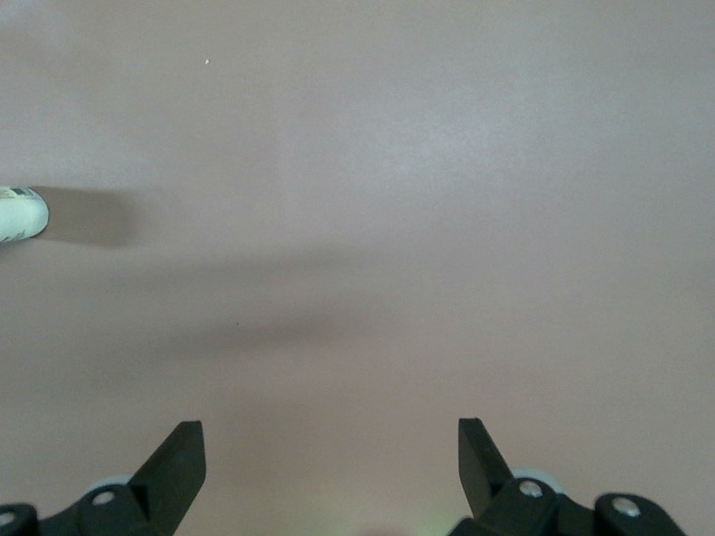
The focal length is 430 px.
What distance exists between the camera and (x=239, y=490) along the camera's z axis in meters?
0.688

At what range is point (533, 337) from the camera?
24.90 inches

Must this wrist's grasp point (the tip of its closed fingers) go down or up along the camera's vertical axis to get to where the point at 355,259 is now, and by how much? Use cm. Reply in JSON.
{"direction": "up", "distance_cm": 7.4}

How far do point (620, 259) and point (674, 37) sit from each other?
0.292 meters

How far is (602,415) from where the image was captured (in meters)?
0.654

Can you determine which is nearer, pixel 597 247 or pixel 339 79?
pixel 339 79

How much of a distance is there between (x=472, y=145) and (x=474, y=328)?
25.9 cm

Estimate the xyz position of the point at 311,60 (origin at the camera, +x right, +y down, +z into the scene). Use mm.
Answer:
(-64, -275, 565)

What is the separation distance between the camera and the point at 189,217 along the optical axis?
1.992 feet

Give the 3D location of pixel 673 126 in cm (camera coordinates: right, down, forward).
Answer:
(41.8, -19.1, 57.2)

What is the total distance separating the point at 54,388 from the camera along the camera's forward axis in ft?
2.158

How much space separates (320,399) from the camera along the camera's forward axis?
0.656 metres

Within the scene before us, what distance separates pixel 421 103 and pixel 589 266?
1.077 feet

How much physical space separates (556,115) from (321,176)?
0.326m

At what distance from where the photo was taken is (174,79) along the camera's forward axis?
1.879ft

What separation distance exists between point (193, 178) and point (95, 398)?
14.80 inches

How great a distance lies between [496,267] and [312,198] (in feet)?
0.910

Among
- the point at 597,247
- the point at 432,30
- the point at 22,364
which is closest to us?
the point at 432,30

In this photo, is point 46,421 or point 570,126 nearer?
point 570,126

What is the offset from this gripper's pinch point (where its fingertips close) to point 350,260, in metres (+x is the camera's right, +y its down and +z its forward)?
(-0.003, -0.073, 0.451)

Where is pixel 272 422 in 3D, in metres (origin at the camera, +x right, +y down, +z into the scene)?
(-0.136, 0.236, 0.664)

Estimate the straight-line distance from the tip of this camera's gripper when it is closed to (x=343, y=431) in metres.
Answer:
0.537

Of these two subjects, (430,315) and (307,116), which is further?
(430,315)

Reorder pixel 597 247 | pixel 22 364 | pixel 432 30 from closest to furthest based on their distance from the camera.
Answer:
pixel 432 30 → pixel 597 247 → pixel 22 364

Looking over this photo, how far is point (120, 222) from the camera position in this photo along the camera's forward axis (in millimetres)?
610

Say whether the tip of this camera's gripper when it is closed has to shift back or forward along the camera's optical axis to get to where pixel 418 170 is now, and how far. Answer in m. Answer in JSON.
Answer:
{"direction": "forward", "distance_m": 0.426}

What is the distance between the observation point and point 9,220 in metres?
0.523
